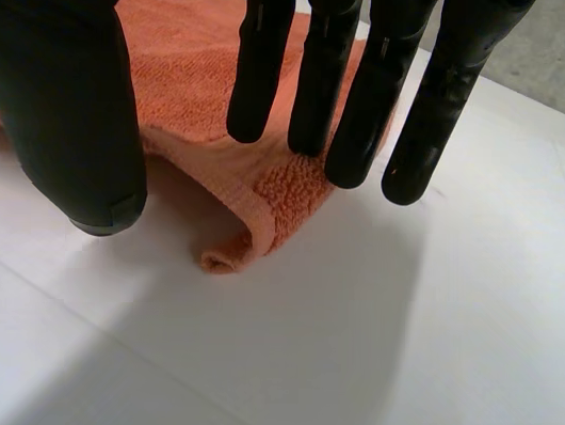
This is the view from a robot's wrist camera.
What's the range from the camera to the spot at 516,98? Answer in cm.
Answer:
48.5
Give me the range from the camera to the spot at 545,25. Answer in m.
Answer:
0.483
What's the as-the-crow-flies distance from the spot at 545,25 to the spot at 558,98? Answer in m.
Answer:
0.087
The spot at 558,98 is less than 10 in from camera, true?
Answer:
No.
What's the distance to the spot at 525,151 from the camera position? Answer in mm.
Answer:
329
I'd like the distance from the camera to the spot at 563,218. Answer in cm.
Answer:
24.3
